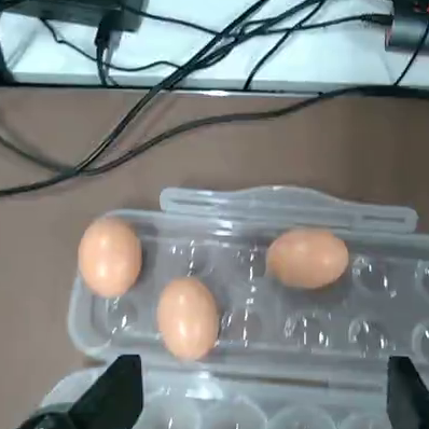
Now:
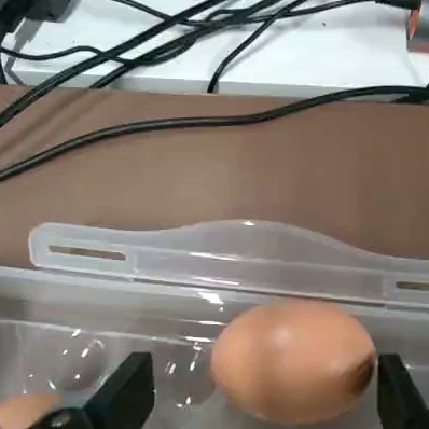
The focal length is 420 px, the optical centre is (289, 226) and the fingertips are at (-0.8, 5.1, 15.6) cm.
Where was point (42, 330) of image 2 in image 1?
[172, 243]
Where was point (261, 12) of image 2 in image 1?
[280, 24]
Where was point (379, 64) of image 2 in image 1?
[365, 63]
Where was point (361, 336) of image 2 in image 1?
[338, 248]
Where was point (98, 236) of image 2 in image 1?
[197, 194]
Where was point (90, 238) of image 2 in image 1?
[192, 195]
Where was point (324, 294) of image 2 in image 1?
[322, 222]
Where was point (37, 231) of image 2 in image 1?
[164, 192]
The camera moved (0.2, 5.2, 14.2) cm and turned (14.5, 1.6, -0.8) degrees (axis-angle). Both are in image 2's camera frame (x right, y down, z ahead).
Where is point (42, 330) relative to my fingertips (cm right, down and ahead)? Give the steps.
Match in image 1: (172, 243)
Lens distortion: small
With the camera's turn undone = (172, 243) rotated by (-14.5, -1.6, 0.8) degrees = (153, 352)
Parallax in x = 153 - 42 = 111 px
Pixels from centre = 153 - 289 = -136 px
Depth = (focal length * move right - pixels from centre * move ahead) / parallax = (420 * 0.2 - (-136) * 14.2) / 111 = (84 - (-1931.2)) / 111 = 2015.2 / 111 = 18.2 cm
Right of the camera ≈ -10.9 cm
Down from the camera ≈ 4.5 cm
From the fingertips = (right, down, depth) - fingertips = (-10.9, 4.5, 18.2) - (-0.8, 5.1, 15.6) = (-10.1, -0.6, 2.6) cm
Between the fingers? no
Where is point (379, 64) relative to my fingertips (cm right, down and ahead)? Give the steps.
Match in image 1: (365, 63)
Lens distortion: small
With the camera's turn undone = (365, 63) rotated by (-14.5, -1.6, 0.8) degrees = (350, 178)
Parallax in y = 178 - 64 = 114 px
Pixels from centre = 178 - 226 = -48 px
Depth = (focal length * move down - pixels from centre * move ahead) / parallax = (420 * 5.2 - (-48) * 14.2) / 114 = (2184 - (-681.6)) / 114 = 2865.6 / 114 = 25.1 cm
Right of the camera = (x - centre x) * depth / focal length = (379 - 289) * 25.1 / 420 = 5.4 cm
Down from the camera = (y - centre y) * depth / focal length = (64 - 226) * 25.1 / 420 = -9.7 cm
From the fingertips = (right, down, depth) - fingertips = (5.4, -9.7, 25.1) - (-0.8, 5.1, 15.6) = (6.2, -14.8, 9.5) cm
Between the fingers? no
